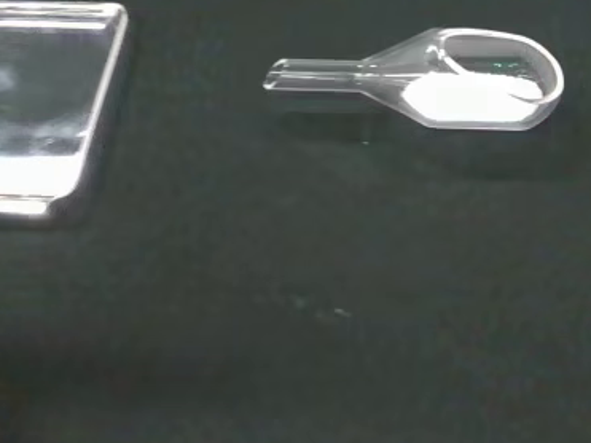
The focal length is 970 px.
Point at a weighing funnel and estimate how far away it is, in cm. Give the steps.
Location: (462, 86)
Opposite edges: (268, 72), (563, 83)
Size in the image = √((563 - 268)² + (83 - 72)²) = 295 px
Real size ≈ 10.7 cm
Depth = focal length · real size / size in the image = 970 · 10.7 / 295 = 35.2 cm
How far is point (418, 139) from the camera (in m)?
0.350
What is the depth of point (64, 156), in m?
0.350
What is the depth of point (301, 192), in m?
0.338
